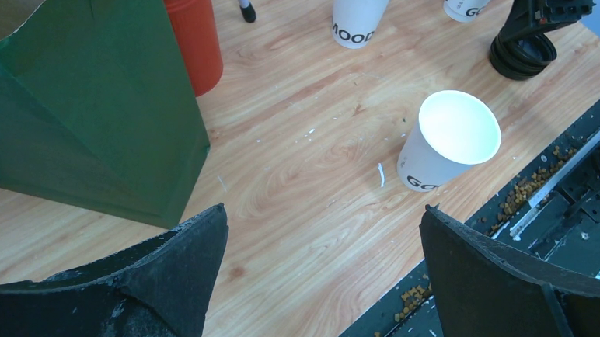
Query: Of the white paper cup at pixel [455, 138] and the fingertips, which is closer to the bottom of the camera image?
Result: The fingertips.
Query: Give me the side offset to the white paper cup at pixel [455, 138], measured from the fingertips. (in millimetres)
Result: Right by 133 millimetres.
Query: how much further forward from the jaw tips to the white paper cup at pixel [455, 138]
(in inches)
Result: 6.5 inches.
